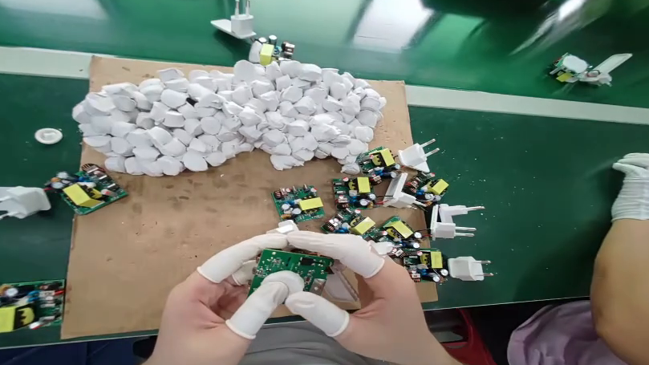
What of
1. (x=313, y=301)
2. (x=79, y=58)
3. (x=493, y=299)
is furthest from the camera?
(x=493, y=299)

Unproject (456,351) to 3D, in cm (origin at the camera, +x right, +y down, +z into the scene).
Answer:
(37.5, 63.7, 66.8)

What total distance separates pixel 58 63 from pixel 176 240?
0.920ft

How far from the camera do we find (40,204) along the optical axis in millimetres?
203

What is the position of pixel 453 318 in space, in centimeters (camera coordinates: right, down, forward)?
(66.9, 94.2, 126.0)

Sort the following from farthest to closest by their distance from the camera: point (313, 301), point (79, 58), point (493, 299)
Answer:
point (493, 299) → point (79, 58) → point (313, 301)

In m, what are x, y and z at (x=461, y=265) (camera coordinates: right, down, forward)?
(0.158, 0.129, 0.297)

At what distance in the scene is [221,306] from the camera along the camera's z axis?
0.156 meters

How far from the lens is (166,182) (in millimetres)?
250

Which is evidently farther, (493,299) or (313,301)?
(493,299)

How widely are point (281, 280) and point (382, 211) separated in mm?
192

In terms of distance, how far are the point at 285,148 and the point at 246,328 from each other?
0.216 m

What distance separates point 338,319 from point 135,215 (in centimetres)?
22.8

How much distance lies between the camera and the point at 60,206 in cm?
21.3

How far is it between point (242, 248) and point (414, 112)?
337 millimetres

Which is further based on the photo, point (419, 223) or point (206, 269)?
point (419, 223)

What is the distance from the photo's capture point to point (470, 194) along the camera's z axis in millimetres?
363

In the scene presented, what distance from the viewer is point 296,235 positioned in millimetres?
159

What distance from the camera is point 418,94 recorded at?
39.0cm

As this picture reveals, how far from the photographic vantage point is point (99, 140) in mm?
220

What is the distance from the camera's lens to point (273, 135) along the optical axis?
0.263 metres

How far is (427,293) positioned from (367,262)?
0.199 m
